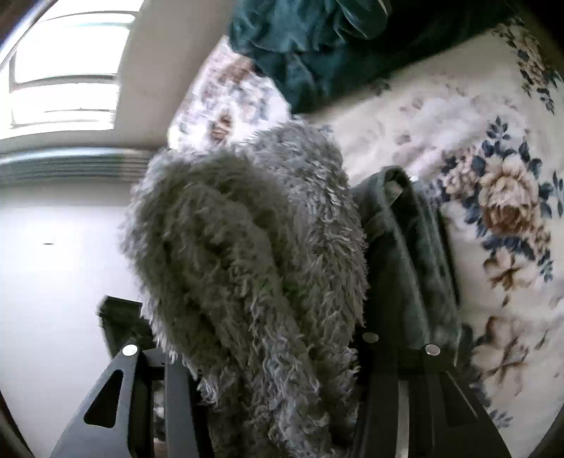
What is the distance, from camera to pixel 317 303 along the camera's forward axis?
2.82 inches

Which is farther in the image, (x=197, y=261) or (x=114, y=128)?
(x=114, y=128)

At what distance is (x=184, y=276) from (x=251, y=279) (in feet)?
0.071

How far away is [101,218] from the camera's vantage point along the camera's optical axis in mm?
1613

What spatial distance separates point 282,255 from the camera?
2.94 inches

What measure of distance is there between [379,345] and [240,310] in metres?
0.058

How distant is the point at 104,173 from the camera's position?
1.407 m

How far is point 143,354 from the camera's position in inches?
2.63

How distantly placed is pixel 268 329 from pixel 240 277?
18mm

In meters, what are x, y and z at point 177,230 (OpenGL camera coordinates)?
(-0.033, 0.004, -0.062)

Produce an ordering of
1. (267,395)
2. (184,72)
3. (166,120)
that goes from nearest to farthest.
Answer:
(267,395) < (184,72) < (166,120)

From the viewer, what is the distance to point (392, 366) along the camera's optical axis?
6.2 centimetres

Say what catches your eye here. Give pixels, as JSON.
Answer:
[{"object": "white wall", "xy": [53, 264]}, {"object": "folded grey-green garment", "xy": [405, 247]}]

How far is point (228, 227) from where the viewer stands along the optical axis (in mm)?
67

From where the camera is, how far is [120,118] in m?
1.076

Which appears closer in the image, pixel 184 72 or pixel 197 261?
pixel 197 261

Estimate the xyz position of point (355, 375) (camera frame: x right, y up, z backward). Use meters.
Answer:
(0.027, -0.050, -0.067)

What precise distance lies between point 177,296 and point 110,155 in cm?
218.3
